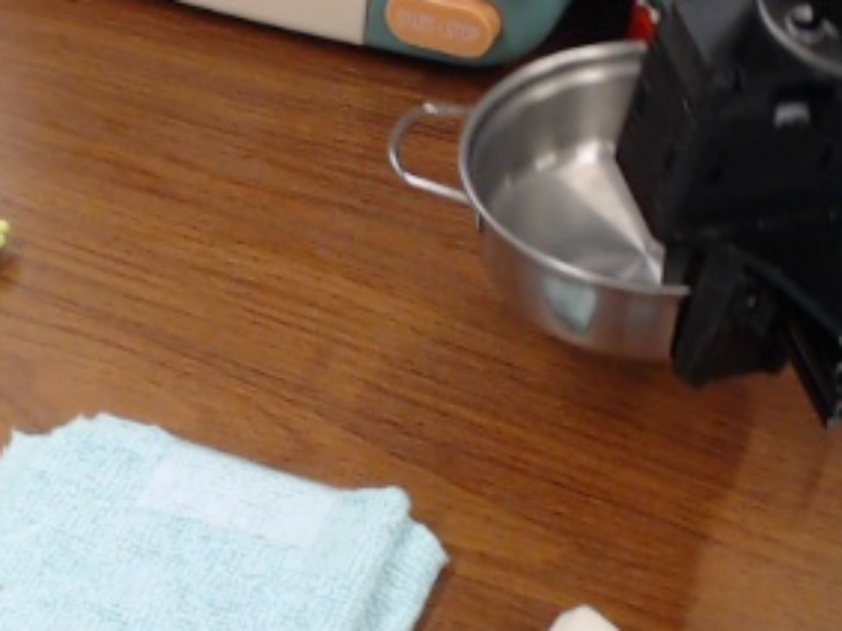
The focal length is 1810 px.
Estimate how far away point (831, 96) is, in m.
0.349
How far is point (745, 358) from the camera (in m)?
0.427
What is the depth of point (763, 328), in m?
0.400
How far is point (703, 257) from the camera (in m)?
0.423
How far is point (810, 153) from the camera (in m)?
0.362
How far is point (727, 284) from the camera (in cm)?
39.3
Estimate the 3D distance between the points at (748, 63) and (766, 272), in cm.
6.1
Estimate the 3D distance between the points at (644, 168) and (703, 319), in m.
0.048
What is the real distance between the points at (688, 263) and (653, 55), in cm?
7.4
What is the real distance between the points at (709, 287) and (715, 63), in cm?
7.3
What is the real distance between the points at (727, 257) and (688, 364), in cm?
3.6
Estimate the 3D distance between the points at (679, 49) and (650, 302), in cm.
9.7
